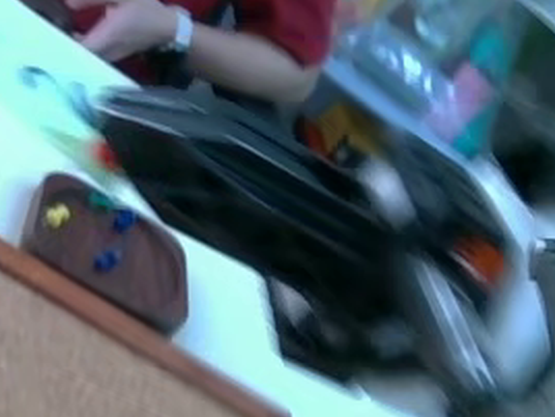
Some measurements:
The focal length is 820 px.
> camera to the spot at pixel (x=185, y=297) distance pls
17.1 inches
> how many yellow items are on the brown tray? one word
One
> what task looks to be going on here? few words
Possibly sorting small colored pieces on a tray
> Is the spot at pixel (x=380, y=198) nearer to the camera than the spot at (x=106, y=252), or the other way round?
The spot at pixel (x=380, y=198)
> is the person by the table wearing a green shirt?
No, the shirt is red
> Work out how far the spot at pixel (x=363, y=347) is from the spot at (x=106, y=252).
9.0 inches
